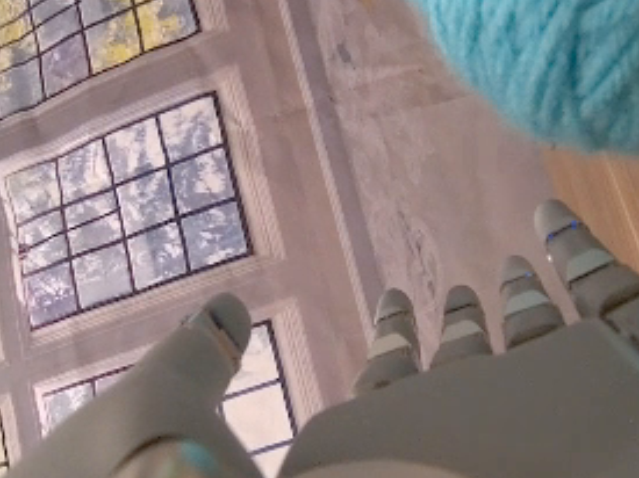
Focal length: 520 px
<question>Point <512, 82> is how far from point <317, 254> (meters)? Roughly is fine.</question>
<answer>They're about 0.42 m apart.</answer>
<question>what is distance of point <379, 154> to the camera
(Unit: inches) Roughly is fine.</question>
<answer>Roughly 20 in.</answer>
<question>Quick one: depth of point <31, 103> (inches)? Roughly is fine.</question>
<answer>Around 25 in.</answer>
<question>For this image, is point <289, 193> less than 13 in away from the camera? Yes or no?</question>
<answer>no</answer>
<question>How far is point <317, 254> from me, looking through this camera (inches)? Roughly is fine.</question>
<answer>It's about 20 in away.</answer>
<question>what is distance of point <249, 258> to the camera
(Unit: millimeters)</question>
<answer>Estimated at 533 mm.</answer>
